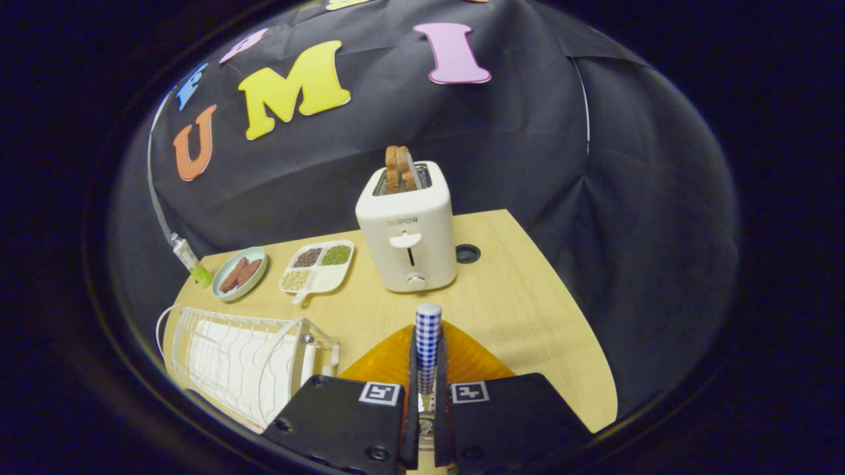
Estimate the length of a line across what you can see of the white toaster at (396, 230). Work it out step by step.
Actual size ≈ 10.7 cm
Edges: (364, 236), (451, 220)
Size in the image = √((451 - 364)² + (236 - 220)²) = 88 px
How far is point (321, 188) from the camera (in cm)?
49.0
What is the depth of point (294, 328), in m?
0.254
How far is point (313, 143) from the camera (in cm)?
42.0
